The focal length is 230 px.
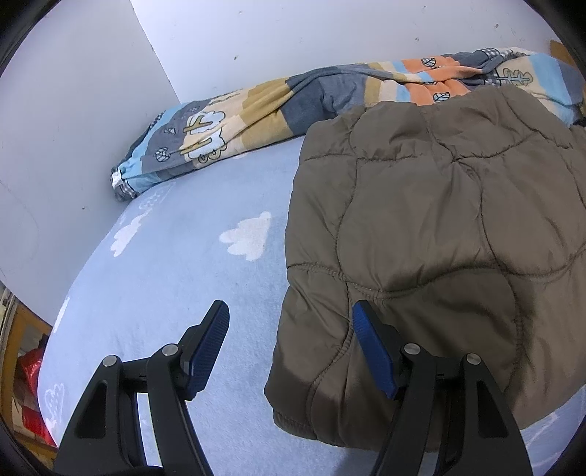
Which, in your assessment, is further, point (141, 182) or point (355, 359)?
point (141, 182)

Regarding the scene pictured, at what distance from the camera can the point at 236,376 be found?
0.168 m

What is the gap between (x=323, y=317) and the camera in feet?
0.420

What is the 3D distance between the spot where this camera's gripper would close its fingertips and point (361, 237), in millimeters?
59

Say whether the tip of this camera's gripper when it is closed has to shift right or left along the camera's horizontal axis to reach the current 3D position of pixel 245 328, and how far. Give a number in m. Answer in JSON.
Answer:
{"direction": "left", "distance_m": 0.044}

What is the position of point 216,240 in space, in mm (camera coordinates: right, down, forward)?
(-106, -5, 304)

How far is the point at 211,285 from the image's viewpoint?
25.0 cm

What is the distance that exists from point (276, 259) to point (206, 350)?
17.0cm

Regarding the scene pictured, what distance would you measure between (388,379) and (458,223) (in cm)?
9.9

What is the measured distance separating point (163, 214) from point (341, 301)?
1.439ft

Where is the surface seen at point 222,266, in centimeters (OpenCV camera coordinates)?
(-8.5, 2.7, 26.5)

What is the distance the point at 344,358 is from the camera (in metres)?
0.107

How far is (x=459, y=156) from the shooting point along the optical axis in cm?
12.7

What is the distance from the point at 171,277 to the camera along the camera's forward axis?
283mm

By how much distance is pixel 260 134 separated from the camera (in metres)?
0.446

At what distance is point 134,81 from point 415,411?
3.605 feet

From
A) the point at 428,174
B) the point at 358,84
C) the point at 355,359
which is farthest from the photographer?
the point at 358,84

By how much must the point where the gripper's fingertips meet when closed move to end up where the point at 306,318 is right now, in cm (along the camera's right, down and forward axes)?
(0.9, 1.1, 0.1)

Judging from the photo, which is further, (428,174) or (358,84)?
(358,84)

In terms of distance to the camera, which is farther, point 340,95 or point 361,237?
point 340,95

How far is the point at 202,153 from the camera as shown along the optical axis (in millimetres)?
484

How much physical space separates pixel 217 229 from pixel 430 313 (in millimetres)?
293

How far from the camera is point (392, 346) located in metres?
0.072

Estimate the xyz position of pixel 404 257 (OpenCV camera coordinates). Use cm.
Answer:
(6.3, 0.7, 11.5)

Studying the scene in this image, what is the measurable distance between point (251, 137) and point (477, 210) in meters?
0.460

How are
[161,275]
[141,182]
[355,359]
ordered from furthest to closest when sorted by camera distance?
[141,182] → [161,275] → [355,359]

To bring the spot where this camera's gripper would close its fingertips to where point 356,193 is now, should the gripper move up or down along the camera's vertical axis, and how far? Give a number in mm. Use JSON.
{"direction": "up", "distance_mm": 70}
